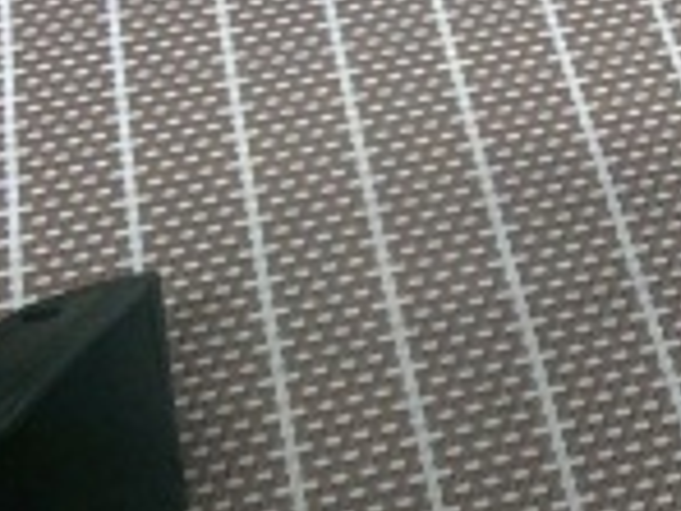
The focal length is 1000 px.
Give the depth of pixel (678, 140) relative to the camera. A rough figure will do. Tell me briefly. -> Somewhere near 4 in.
Distance, pixel (678, 140) to pixel (370, 416)? A rough figure will do. Tell me briefly. -> My estimate is 2 in.
Which sits in front relative to the camera, pixel (108, 398) or pixel (398, 89)? Tell me briefly. -> Should be pixel (108, 398).
Pixel (269, 209) nearer to the lens than pixel (52, 393)? Return a boolean. -> False
What's the depth of pixel (370, 416) in this frame? A rough figure will do. Tell me briefly. -> Maybe 4 in.
How far apart are pixel (52, 393) and pixel (398, 89) in real space, point to point? A rough figure will do. Tell me briefly. -> It comes to 2 in.
